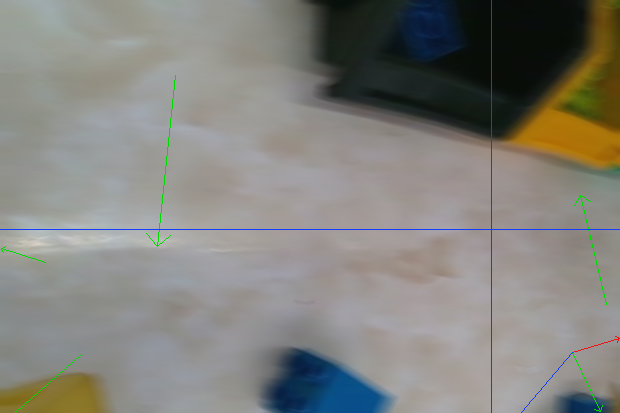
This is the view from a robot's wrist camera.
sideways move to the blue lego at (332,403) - Left by 1 cm
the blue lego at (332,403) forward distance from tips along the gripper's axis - 9 cm
